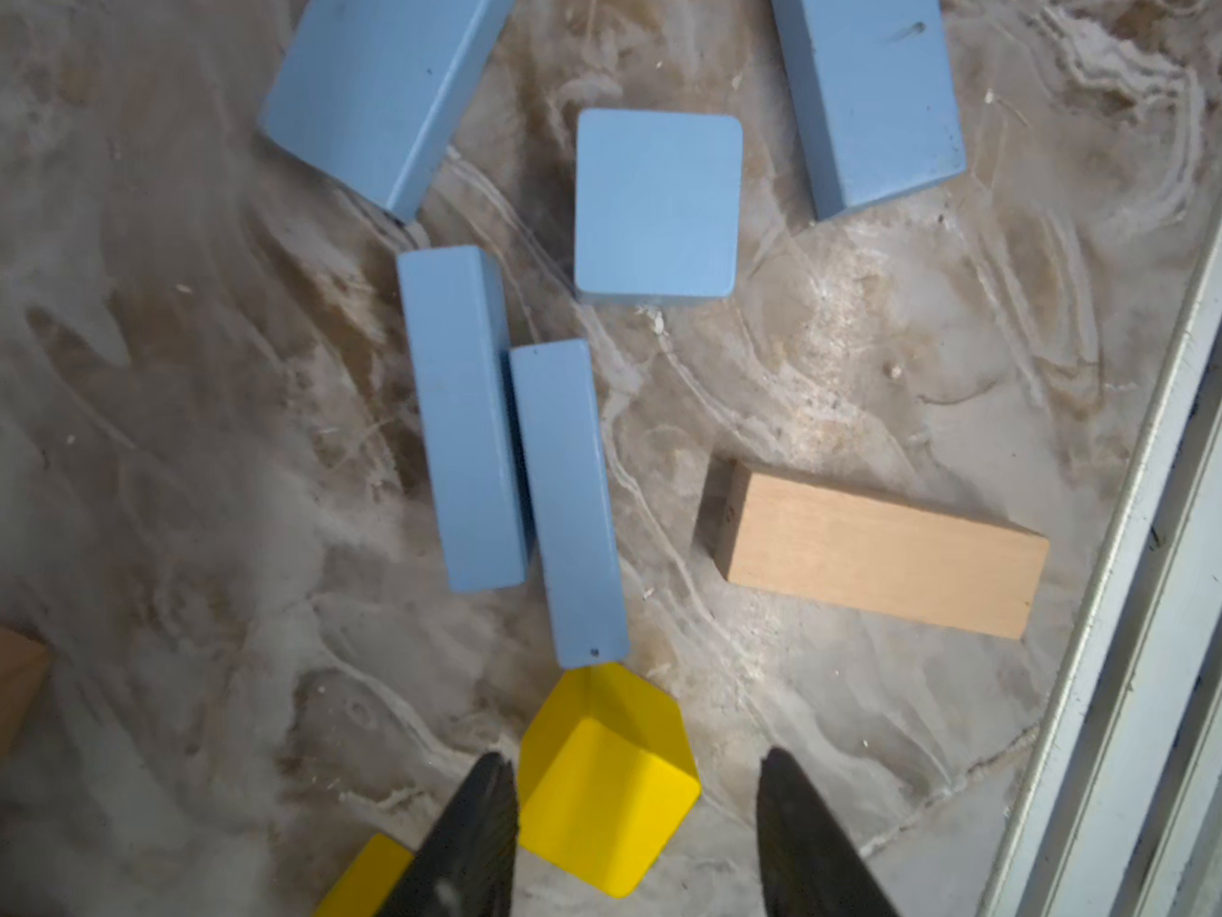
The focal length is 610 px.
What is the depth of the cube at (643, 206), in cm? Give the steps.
Real size: about 2.9 cm
Endpoints: (576, 204), (740, 209)
Size in pixels = sqrt((740 - 576)^2 + (209 - 204)^2) = 164 px
Depth = focal length * real size / size in pixels = 610 * 2.9 / 164 = 10.8 cm
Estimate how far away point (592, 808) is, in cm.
12.3
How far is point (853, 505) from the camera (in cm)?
13.7
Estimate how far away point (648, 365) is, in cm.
14.3
